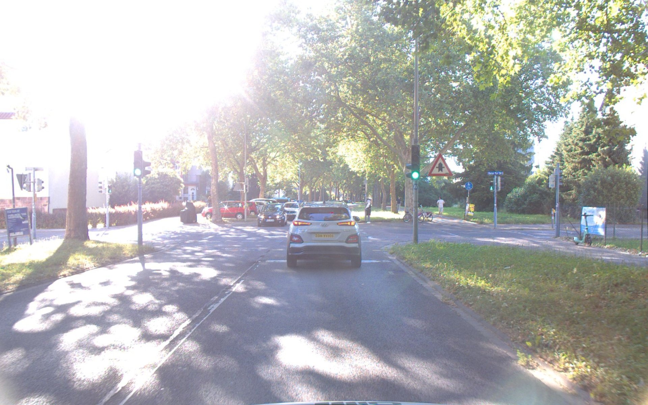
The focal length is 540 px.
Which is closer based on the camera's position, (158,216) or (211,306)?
(211,306)

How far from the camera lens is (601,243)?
21.0 metres

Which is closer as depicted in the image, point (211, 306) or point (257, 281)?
point (211, 306)

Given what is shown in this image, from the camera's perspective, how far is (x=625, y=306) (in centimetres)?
686

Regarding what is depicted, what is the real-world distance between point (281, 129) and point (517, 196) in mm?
27077

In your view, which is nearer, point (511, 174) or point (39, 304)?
point (39, 304)

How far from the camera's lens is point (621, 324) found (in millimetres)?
6197

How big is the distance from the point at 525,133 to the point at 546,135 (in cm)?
174

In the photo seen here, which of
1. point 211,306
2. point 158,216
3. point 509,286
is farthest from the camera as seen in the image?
point 158,216

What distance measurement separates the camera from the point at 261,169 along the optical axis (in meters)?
69.0

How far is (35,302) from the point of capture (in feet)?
28.3

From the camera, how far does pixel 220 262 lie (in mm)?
14244

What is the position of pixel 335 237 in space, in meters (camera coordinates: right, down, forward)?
(0.14, 0.82, 12.44)

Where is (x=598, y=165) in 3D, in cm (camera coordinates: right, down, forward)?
(1956, -233, 3959)

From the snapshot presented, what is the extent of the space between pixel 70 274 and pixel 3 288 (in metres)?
2.21

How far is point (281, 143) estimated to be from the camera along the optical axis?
53896 mm

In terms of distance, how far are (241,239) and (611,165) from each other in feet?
94.4

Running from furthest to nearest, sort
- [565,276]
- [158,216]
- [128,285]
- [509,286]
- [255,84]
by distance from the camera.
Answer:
[158,216], [255,84], [128,285], [565,276], [509,286]

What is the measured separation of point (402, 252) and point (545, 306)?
8.44 metres

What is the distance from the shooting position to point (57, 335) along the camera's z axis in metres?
6.43

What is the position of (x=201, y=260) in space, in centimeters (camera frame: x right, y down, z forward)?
(-346, 159, 1478)

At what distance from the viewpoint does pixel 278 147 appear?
5877 cm

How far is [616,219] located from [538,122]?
8.64 m
